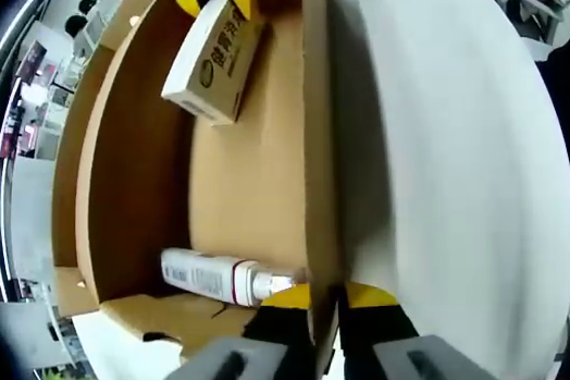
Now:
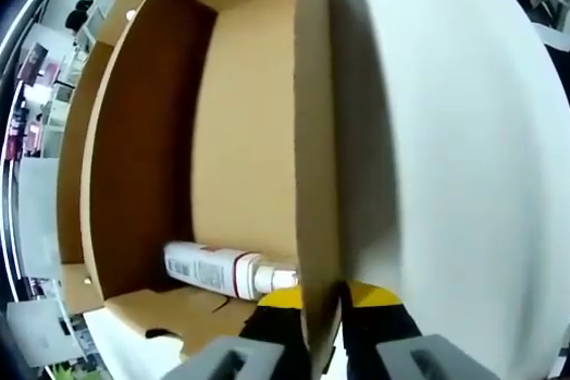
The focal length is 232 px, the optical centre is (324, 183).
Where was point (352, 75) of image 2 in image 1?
[349, 87]
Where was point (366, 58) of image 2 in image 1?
[361, 71]
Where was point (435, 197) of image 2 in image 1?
[426, 200]
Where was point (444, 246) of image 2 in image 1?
[435, 246]
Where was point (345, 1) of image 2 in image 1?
[343, 18]
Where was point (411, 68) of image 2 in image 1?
[404, 81]
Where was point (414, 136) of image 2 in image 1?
[406, 143]
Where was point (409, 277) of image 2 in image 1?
[403, 276]
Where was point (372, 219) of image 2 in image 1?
[367, 221]
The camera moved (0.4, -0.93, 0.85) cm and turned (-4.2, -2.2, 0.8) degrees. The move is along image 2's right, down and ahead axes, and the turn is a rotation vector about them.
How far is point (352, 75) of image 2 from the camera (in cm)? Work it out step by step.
Same point in image 1: (349, 87)
Lens distortion: too large to triangulate
Depth by eye ≈ 15.4 cm
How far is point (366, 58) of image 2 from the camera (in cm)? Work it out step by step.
Same point in image 1: (361, 71)
Lens distortion: too large to triangulate
Depth by eye ≈ 15.3 cm
